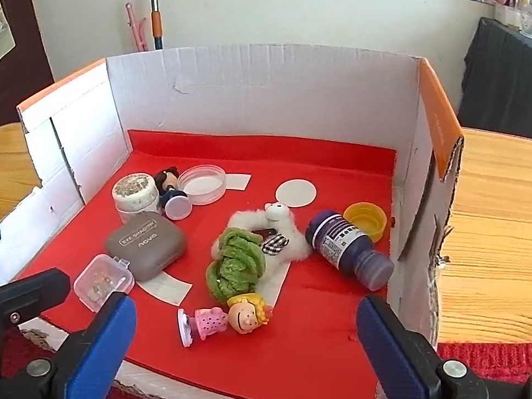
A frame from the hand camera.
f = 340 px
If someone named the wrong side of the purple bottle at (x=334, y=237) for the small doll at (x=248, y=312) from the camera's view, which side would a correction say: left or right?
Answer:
left
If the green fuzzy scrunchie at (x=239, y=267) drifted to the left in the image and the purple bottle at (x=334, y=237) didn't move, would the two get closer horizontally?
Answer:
no
